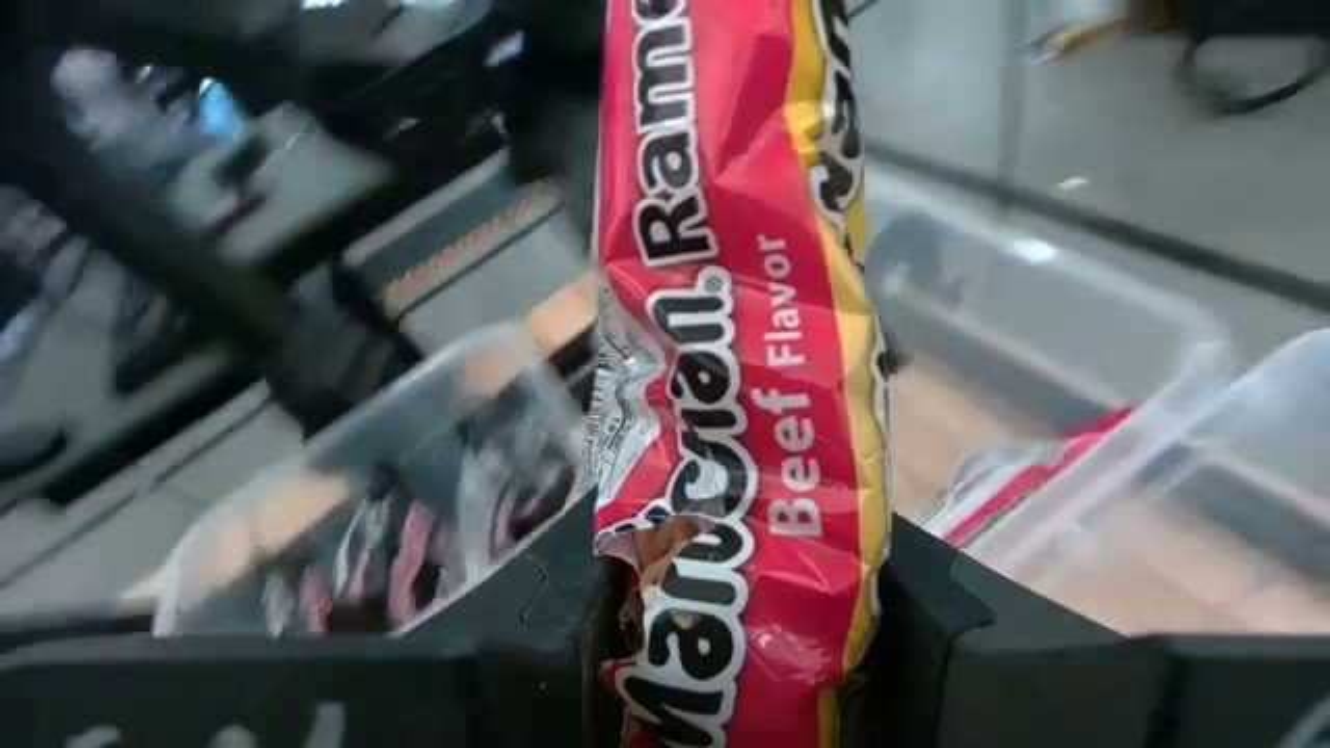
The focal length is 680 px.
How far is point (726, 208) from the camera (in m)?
0.07
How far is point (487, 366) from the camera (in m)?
0.45
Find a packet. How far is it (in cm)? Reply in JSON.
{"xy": [736, 447], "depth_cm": 7.4}
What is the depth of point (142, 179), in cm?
39.0
